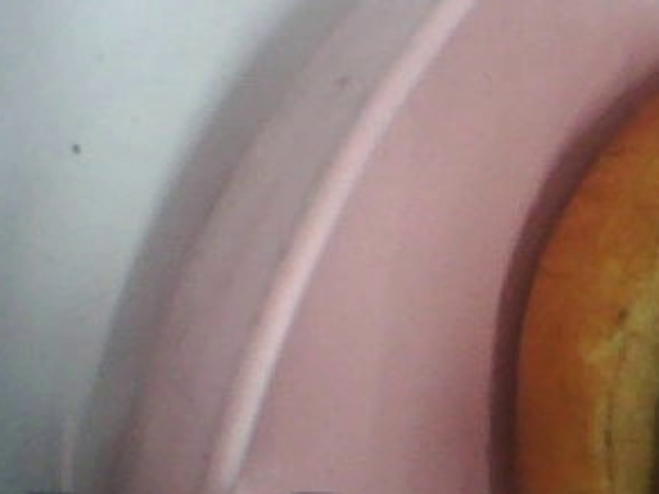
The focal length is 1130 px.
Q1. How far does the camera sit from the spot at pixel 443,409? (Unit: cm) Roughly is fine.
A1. 17 cm

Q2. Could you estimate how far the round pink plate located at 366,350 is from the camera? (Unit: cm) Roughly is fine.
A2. 16 cm

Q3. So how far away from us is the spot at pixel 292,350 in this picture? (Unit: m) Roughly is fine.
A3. 0.15 m

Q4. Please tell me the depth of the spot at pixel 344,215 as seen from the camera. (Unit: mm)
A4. 152 mm

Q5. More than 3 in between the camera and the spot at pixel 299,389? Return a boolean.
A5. true

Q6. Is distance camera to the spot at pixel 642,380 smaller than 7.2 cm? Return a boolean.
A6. false

